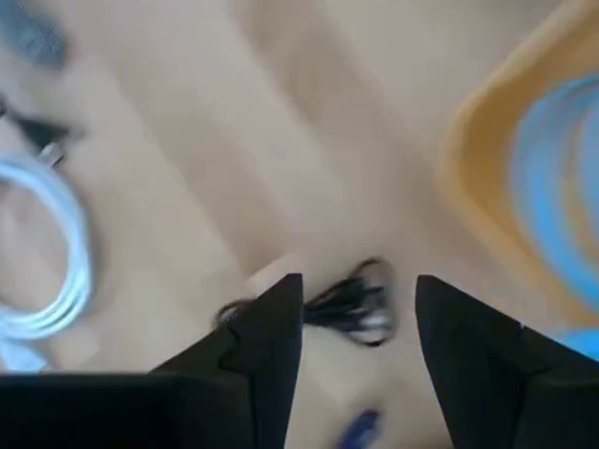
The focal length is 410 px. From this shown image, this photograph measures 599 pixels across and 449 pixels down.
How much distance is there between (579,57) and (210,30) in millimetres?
218

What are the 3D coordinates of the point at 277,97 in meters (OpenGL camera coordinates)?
(-0.013, 0.080, -0.258)

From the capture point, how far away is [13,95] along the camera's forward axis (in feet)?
1.029

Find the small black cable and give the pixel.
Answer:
(352,306)

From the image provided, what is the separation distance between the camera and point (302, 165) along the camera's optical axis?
0.259 m

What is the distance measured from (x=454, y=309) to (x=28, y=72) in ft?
1.139

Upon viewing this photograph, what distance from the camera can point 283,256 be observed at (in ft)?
0.894

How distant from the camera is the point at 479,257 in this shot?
0.237 m

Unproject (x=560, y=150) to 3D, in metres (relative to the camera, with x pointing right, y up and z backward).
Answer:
(0.146, 0.042, -0.216)

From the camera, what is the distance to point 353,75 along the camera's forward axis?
0.242 m

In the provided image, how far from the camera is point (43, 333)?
32.3 centimetres

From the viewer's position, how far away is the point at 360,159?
0.816ft

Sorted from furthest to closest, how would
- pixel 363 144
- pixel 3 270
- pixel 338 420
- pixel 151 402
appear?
1. pixel 3 270
2. pixel 338 420
3. pixel 363 144
4. pixel 151 402

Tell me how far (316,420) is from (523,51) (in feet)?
0.879

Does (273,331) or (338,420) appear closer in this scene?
(273,331)

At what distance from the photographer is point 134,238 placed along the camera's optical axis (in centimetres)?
30.3

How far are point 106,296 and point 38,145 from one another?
0.398 feet

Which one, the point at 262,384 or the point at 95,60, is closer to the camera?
the point at 262,384
